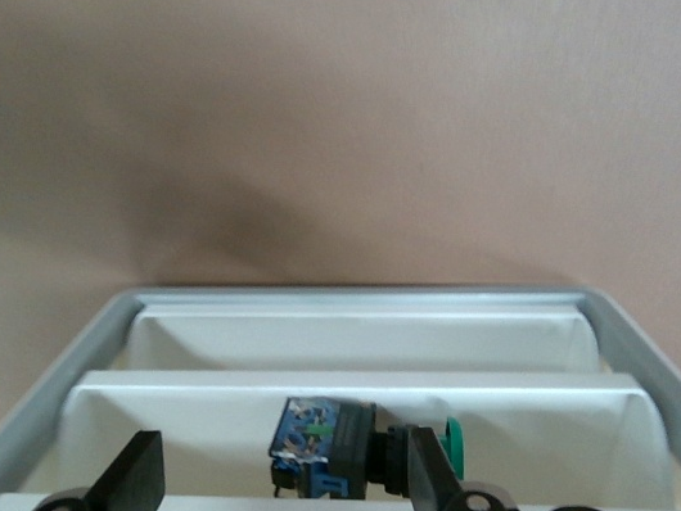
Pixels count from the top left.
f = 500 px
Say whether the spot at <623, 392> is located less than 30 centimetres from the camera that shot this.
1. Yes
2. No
1. Yes
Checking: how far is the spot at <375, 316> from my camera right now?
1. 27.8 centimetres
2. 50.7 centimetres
1. 27.8 centimetres
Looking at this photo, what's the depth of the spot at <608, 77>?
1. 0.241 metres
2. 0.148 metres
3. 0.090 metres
1. 0.241 metres
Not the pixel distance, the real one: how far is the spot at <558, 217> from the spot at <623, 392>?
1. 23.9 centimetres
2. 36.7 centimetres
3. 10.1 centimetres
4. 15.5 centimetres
3. 10.1 centimetres
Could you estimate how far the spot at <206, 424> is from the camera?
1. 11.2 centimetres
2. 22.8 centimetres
2. 22.8 centimetres
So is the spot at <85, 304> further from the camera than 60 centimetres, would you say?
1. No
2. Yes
1. No
